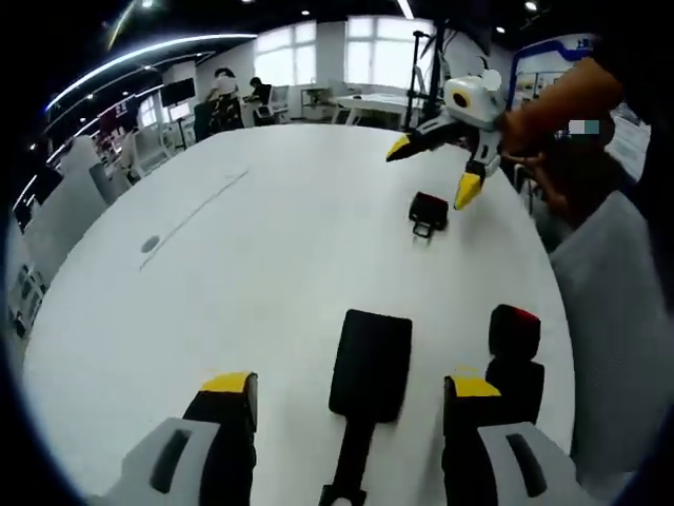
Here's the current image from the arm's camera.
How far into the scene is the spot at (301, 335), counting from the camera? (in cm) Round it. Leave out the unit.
18
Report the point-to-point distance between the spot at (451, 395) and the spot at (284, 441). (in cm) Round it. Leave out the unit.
12
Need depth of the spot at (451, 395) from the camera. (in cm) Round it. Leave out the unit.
8
